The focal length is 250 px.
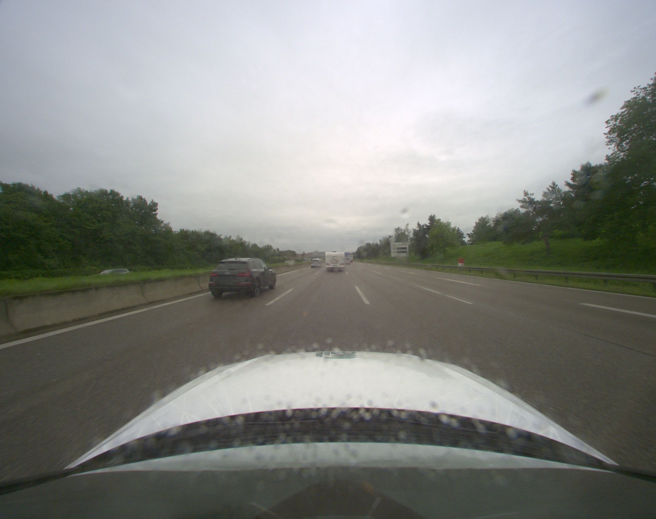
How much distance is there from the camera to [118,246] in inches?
1640

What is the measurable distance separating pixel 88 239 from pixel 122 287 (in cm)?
4958

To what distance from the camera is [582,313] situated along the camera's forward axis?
667 cm

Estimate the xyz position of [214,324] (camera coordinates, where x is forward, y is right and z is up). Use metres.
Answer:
(5.78, -2.79, -1.55)

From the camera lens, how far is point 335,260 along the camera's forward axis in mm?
30182

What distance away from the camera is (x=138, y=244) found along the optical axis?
47.7 meters

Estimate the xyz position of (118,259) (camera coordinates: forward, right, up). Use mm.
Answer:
(41719, -36367, -242)

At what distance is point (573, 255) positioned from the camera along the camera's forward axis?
82.7 ft

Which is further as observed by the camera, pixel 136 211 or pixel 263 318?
pixel 136 211

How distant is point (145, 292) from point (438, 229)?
179 ft

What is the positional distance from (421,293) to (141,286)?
10.9 meters

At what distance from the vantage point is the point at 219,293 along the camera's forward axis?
7720 millimetres

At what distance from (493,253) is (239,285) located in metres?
44.1

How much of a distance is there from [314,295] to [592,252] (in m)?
29.1

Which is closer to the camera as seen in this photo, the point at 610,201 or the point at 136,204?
the point at 610,201

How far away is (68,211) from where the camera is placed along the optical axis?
4028 centimetres

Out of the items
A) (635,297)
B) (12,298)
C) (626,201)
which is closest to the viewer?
(12,298)

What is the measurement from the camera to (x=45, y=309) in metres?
5.85

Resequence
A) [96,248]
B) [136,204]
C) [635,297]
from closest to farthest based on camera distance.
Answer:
[635,297] → [96,248] → [136,204]

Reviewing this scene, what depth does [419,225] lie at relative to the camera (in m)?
69.0

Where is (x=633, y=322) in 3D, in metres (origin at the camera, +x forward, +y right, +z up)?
(5.69, 6.97, -1.48)

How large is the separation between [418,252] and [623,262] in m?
51.6

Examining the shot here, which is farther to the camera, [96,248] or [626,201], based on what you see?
[96,248]
